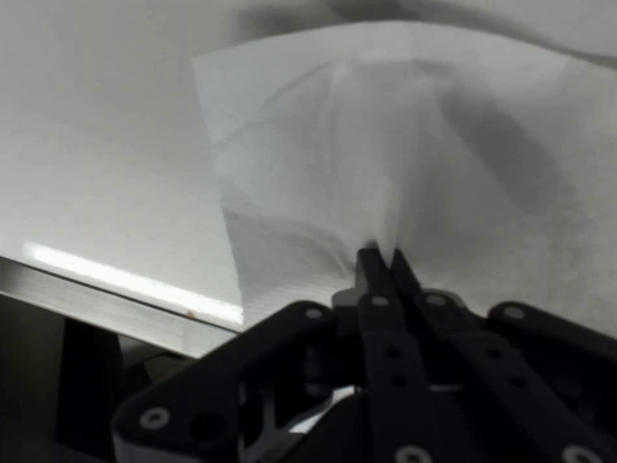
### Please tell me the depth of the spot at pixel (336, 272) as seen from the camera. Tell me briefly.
174 millimetres from the camera.

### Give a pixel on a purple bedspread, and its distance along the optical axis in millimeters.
No purple bedspread in view, so I can't say.

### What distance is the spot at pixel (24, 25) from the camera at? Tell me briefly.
I'd say 189 millimetres.

